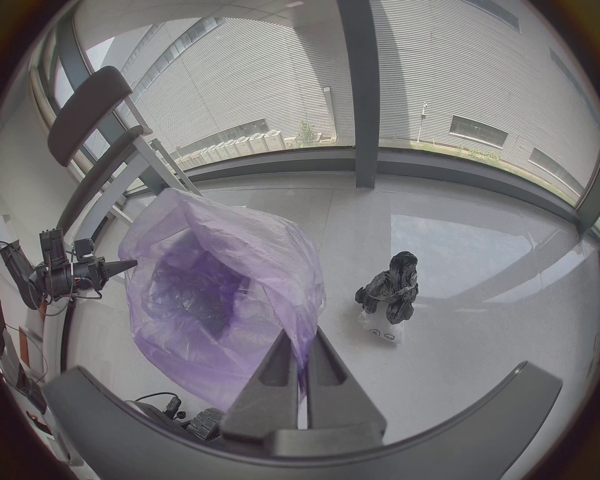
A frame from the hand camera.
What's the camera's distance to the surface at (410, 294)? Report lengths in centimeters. 19.4
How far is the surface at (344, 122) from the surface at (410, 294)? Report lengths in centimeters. 56.3
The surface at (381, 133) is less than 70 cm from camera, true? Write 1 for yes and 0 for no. 1
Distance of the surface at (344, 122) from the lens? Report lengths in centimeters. 47.7
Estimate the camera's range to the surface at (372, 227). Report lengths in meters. 0.435
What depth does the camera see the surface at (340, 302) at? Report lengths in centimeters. 35.8
